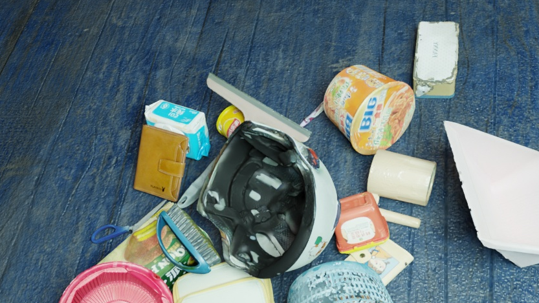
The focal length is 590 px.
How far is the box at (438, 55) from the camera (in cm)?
120.2
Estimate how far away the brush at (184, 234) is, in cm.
100.4
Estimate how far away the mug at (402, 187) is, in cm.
104.8
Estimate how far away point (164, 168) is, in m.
1.140
